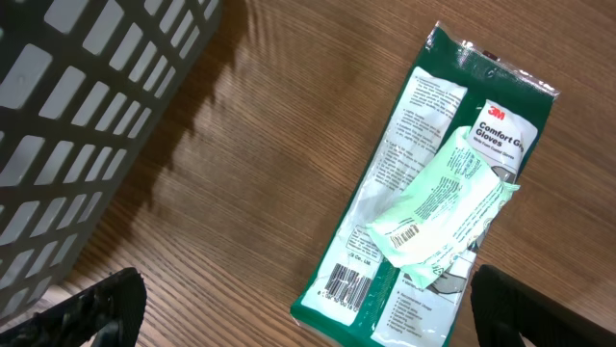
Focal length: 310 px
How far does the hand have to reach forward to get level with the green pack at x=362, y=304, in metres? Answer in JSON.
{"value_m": 0.123}

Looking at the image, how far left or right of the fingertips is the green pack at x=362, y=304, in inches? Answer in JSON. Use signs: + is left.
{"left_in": -1.8}

